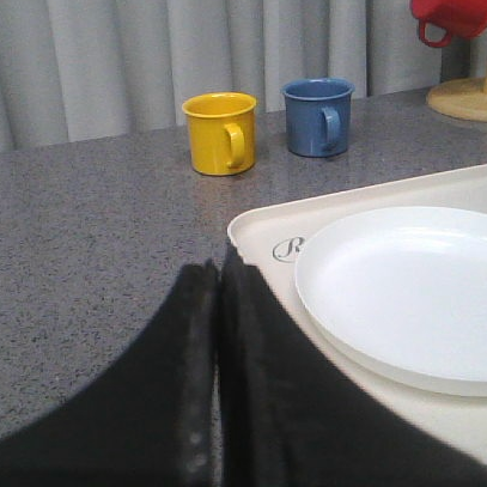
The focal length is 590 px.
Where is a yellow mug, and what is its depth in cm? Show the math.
Position in the image: (219, 116)
Opposite edges: (189, 134), (254, 134)
Size in the image = 254 − 189 = 65 px
Physical size ≈ 6.7 cm
Depth = focal length × physical size / size in the image = 590 × 6.7 / 65 = 60.8 cm
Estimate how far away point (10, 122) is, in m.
0.729
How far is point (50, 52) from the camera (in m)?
0.705
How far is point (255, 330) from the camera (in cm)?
9.1
